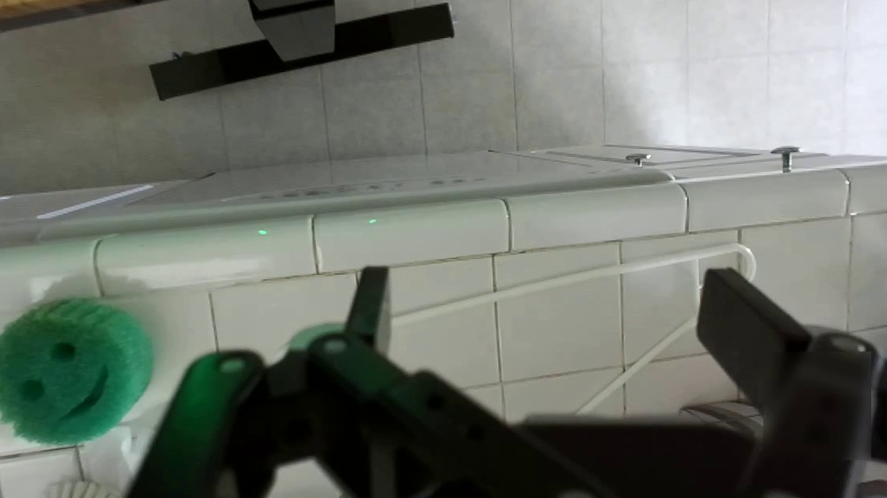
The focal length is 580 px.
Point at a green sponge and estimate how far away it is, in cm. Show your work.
Pixel: (67, 357)
Edge pixels: (17, 319), (119, 420)
Apparent size = √((119 − 17)² + (420 − 319)²) = 144 px
True size ≈ 9.7 cm
Distance = focal length × true size ÷ apparent size = 580 × 9.7 ÷ 144 = 39.1 cm
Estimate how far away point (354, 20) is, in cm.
122.0
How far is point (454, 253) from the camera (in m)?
0.470
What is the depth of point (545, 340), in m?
0.495
